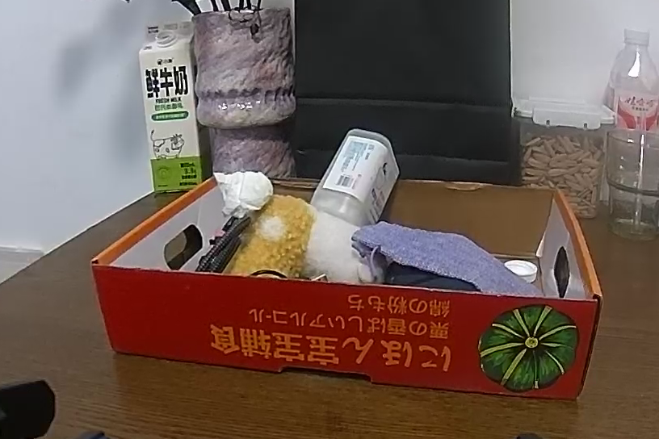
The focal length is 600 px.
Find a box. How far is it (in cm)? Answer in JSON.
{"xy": [385, 333], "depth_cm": 35.4}
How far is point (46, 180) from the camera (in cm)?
101.0
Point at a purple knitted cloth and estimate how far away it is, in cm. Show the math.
Location: (430, 249)
Endpoints: (355, 232), (516, 275)
Size in pixels = √((516 - 355)² + (275 - 232)²) = 167 px
Real size ≈ 12.8 cm
Distance from the camera = focal length · real size / size in pixels = 600 · 12.8 / 167 = 46.0 cm
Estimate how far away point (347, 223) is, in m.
0.474
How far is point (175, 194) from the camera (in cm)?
80.7
